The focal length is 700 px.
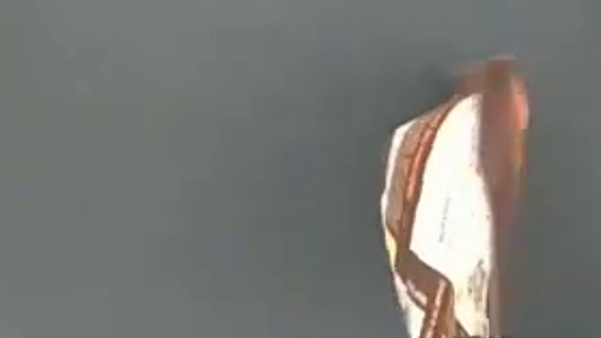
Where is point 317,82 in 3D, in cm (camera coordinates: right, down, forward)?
(0.6, -2.3, 19.9)

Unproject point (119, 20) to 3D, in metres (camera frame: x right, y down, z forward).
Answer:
(-0.047, -0.039, 0.204)

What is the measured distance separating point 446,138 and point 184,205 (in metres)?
0.10

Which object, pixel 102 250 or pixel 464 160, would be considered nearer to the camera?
pixel 464 160

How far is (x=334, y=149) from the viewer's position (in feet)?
0.66

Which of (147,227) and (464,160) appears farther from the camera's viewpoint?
(147,227)

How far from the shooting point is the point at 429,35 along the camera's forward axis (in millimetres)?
194

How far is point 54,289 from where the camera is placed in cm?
21.6

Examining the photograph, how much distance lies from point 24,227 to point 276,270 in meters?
0.07

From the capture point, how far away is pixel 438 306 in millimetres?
125

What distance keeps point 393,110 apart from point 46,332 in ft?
0.40

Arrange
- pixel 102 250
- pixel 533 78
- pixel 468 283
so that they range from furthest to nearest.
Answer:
pixel 102 250 → pixel 533 78 → pixel 468 283

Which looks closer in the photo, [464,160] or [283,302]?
[464,160]

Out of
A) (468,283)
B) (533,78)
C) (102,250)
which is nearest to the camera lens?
(468,283)

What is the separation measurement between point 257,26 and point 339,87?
27 mm

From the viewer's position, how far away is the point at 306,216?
0.20 meters

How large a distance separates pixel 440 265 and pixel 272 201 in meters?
0.09

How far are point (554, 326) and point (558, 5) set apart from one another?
0.09 m

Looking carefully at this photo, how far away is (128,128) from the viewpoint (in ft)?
0.68

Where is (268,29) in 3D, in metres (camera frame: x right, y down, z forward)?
(-0.008, -0.037, 0.199)

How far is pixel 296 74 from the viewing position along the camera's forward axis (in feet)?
0.66

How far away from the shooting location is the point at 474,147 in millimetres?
128

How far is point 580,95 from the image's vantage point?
191 millimetres
